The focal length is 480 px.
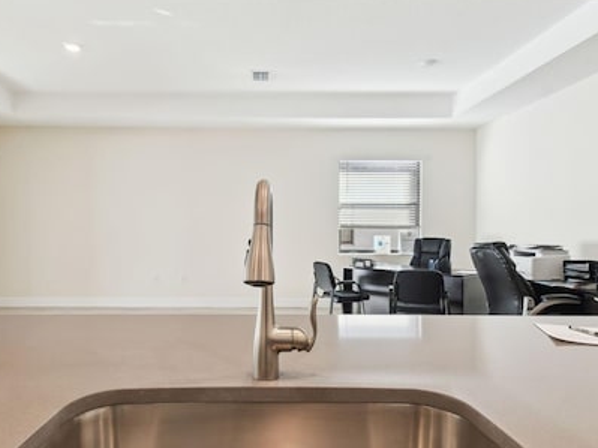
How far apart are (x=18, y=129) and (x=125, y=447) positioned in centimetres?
759

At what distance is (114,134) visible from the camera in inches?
280

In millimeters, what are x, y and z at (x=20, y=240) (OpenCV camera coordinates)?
(-4251, 251, 7003)

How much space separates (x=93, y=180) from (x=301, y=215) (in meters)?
3.20

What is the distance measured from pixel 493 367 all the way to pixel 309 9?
140 inches

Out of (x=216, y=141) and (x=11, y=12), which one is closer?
(x=11, y=12)

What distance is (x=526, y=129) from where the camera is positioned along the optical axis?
6.01m

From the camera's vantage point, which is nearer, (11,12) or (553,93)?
(11,12)

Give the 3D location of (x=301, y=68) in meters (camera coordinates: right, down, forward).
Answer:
(0.02, -1.70, 5.30)

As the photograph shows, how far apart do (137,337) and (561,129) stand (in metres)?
5.34

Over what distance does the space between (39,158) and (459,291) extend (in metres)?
6.16

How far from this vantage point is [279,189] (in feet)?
23.6

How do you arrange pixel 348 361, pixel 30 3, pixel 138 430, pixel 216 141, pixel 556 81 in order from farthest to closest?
pixel 216 141
pixel 556 81
pixel 30 3
pixel 348 361
pixel 138 430

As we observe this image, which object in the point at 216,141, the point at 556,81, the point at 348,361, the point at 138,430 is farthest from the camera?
the point at 216,141

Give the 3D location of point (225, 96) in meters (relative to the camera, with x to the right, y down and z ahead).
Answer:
(-0.99, -1.69, 6.36)

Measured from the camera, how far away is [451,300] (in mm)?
5228

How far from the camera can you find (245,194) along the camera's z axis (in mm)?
7275

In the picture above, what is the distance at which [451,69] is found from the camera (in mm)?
5448

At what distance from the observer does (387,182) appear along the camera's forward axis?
24.5ft

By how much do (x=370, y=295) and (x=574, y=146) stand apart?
2548 millimetres

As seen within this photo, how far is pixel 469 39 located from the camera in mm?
4586

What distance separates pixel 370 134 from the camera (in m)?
7.38

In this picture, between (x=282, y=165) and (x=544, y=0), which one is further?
(x=282, y=165)
